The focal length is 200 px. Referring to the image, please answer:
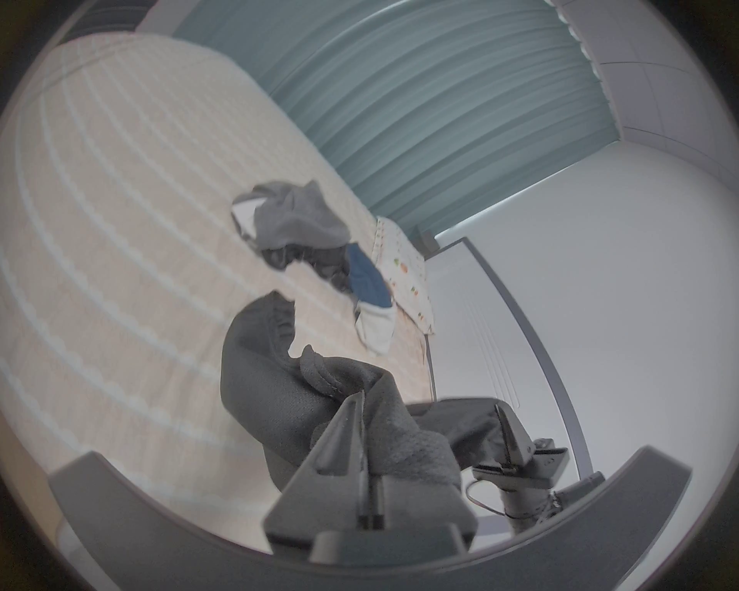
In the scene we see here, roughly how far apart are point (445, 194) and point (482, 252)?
25.19 inches

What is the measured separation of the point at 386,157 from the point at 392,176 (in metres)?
0.15

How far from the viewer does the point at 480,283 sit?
918 mm

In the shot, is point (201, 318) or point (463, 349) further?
point (463, 349)

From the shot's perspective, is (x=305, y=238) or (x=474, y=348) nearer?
(x=305, y=238)

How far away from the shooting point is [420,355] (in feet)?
2.58

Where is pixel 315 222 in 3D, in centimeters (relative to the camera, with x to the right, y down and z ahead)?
(-10.8, -14.5, 38.1)

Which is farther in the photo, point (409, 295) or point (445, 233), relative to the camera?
point (445, 233)

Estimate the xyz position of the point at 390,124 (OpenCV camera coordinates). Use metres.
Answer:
(0.152, -1.181, 1.119)

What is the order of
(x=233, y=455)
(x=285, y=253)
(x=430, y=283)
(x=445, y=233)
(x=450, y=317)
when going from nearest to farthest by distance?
1. (x=233, y=455)
2. (x=285, y=253)
3. (x=450, y=317)
4. (x=430, y=283)
5. (x=445, y=233)

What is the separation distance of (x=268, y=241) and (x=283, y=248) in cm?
4.3

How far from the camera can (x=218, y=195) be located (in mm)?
314

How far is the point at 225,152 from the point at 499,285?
1.13m

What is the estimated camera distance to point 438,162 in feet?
4.13

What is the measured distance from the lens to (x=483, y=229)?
125.3 cm

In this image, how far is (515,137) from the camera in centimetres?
103.1

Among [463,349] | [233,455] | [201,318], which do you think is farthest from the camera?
[463,349]

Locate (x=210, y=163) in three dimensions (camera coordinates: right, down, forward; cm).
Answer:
(-35.3, -29.4, 31.9)

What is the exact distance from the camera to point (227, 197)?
33.6cm

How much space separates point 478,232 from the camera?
1.26 meters

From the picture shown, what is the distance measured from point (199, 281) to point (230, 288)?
51mm

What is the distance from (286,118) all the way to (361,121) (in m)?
0.54

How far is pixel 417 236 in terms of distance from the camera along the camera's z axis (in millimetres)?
1573
